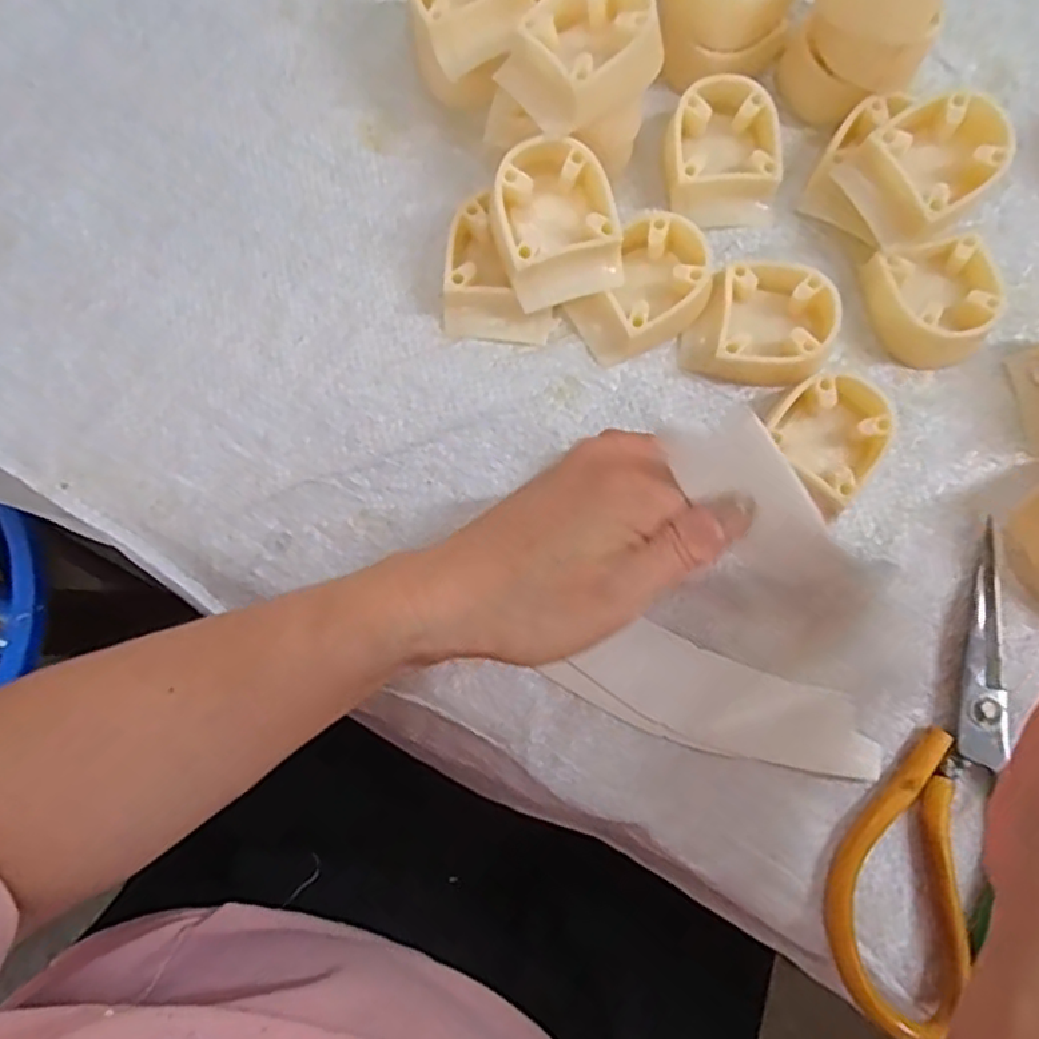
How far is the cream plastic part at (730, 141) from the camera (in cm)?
35.0
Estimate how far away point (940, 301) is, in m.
0.33
